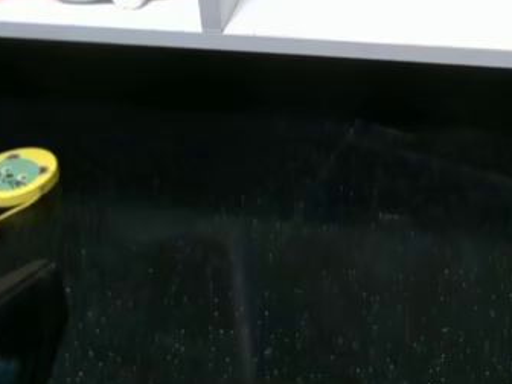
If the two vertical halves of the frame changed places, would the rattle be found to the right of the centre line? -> Yes
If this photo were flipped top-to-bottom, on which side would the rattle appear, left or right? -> Left
